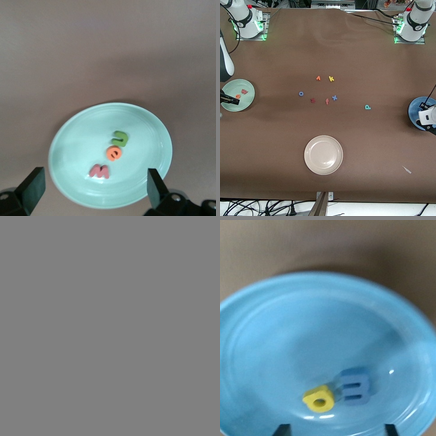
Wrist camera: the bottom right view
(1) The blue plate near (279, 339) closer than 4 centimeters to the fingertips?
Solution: No
